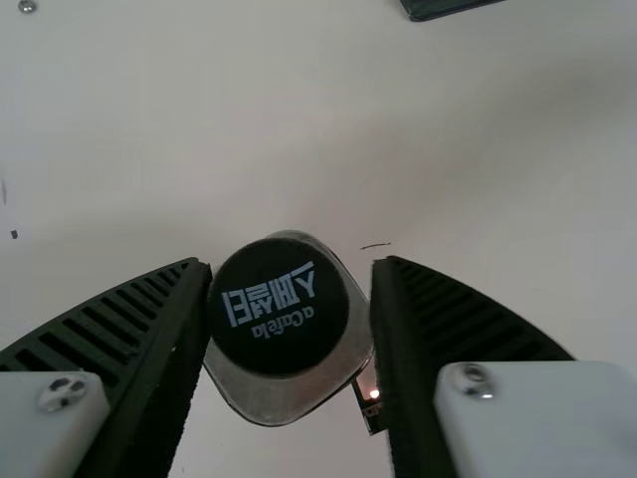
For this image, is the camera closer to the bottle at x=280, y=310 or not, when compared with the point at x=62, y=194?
yes
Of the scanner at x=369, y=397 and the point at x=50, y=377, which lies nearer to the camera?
the point at x=50, y=377
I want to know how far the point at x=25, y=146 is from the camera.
29.3 cm
